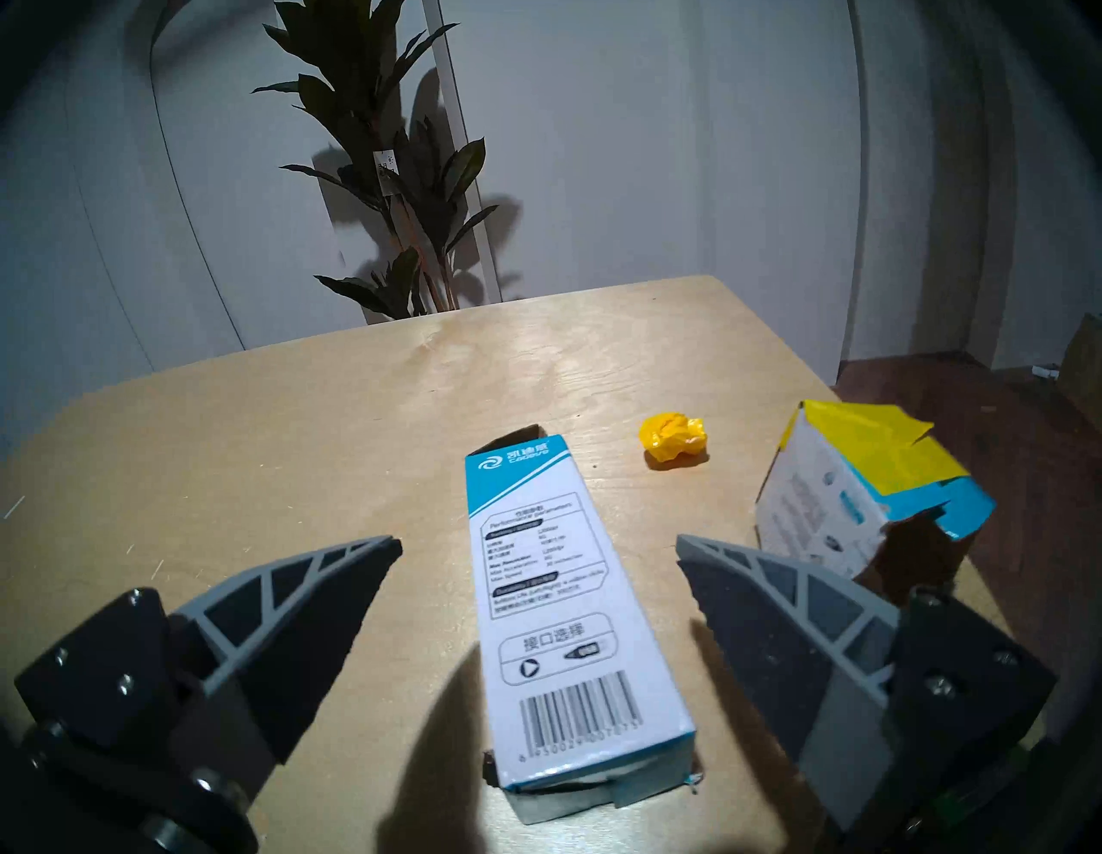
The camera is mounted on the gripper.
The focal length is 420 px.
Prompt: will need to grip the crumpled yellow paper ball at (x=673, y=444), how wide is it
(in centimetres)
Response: I'd say 3.3 cm.

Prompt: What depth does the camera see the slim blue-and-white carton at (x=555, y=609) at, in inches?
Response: It's about 4.5 in away.

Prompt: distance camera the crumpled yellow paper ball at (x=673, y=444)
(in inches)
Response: 8.3 in, roughly.

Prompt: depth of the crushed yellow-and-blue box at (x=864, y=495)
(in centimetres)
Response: Looks like 10.5 cm.

